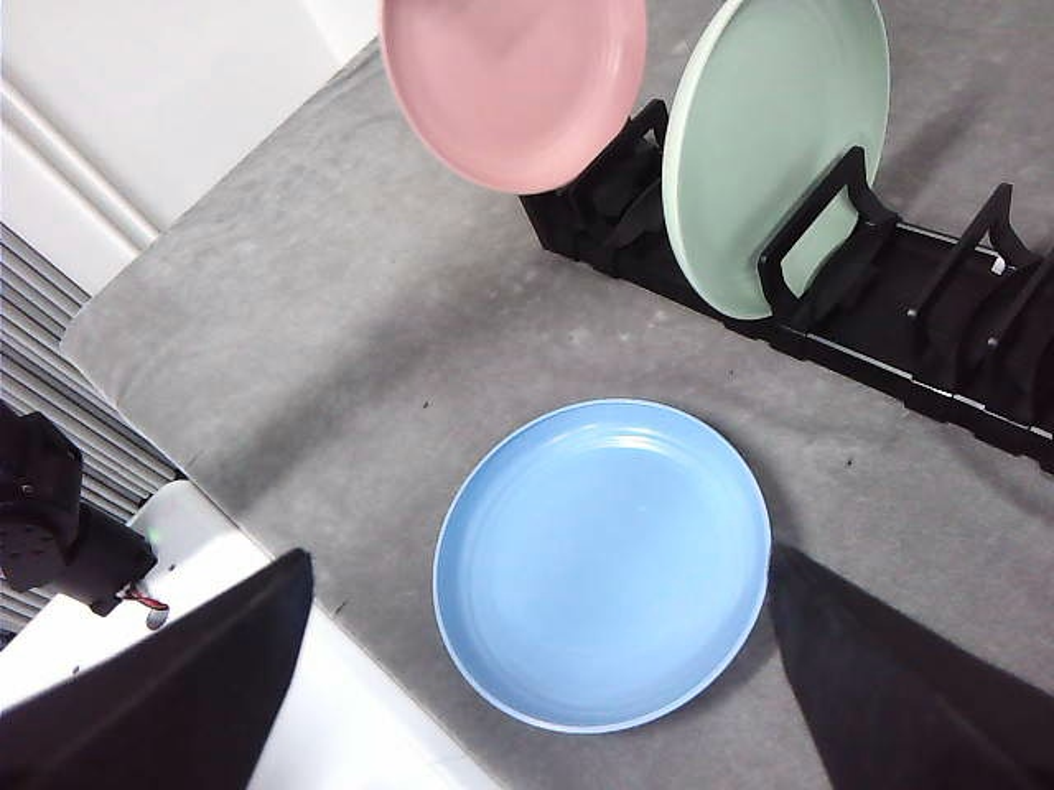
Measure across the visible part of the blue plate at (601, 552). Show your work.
Physical size ≈ 19.4 cm
Opposite edges: (601, 402), (601, 731)
Size in the image = 731 - 402 = 329 px
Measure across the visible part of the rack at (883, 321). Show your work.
Physical size ≈ 13.0 cm
Opposite edges: (780, 349), (864, 161)
Size in the image = √((864 - 780)² + (349 - 161)²) = 206 px
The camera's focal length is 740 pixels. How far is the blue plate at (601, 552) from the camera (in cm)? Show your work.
Depth = focal length × physical size / size in the image = 740 × 19.4 / 329 = 43.6 cm
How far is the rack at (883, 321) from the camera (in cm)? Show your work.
Depth = focal length × physical size / size in the image = 740 × 13.0 / 206 = 46.7 cm
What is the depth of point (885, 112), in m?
0.48
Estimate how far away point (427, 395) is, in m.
0.57
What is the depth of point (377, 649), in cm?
46.5
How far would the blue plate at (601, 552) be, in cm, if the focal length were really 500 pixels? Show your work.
Depth = focal length × physical size / size in the image = 500 × 19.4 / 329 = 29.5 cm
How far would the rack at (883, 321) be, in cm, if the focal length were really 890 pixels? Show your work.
Depth = focal length × physical size / size in the image = 890 × 13.0 / 206 = 56.2 cm
